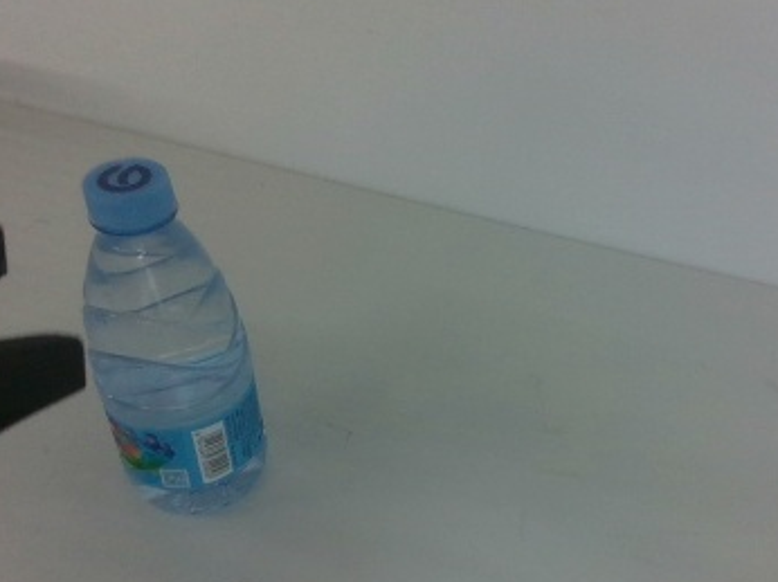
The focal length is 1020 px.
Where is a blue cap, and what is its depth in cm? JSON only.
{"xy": [131, 203], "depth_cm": 37.3}
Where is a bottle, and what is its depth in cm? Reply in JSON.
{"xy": [172, 362], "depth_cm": 41.5}
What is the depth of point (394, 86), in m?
0.634
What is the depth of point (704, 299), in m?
0.609
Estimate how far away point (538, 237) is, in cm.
65.3
